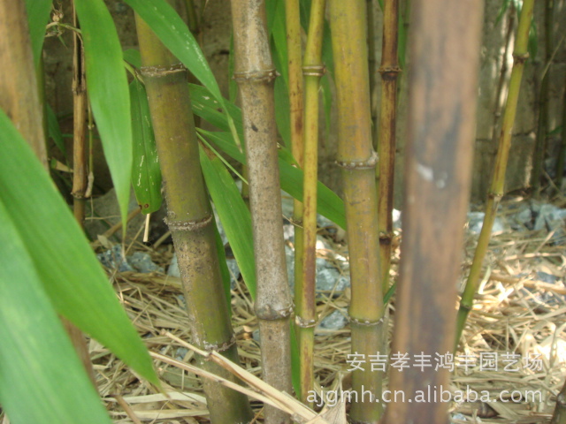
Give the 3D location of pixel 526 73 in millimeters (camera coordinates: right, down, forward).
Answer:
(736, -418, 1742)

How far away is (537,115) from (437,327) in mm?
1705

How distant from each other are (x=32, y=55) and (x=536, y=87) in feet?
5.57

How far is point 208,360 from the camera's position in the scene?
1.92 feet

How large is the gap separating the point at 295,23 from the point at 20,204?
0.28 m

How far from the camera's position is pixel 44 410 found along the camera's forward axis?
280mm

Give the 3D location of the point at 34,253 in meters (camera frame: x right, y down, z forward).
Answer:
(-0.14, 0.02, 0.32)

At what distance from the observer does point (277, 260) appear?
0.48m

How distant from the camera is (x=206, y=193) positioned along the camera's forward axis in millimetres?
574

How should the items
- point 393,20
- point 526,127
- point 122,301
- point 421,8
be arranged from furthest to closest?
point 526,127, point 122,301, point 393,20, point 421,8

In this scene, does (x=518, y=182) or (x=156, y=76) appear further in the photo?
(x=518, y=182)

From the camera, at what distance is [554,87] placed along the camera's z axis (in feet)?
5.80

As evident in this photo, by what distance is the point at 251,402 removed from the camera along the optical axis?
2.50 ft

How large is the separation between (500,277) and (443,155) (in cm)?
101

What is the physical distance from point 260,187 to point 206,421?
16.0 inches

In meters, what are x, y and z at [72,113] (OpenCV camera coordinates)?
(-0.48, -0.23, 1.32)

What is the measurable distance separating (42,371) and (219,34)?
4.07ft

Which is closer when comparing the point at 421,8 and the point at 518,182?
the point at 421,8

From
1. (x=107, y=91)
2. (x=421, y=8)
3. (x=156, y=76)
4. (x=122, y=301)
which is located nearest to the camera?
(x=421, y=8)

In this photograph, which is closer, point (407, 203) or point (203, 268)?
point (407, 203)

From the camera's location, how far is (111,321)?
33 cm

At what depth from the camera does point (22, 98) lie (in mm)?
351

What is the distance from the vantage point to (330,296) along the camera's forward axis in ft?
3.55
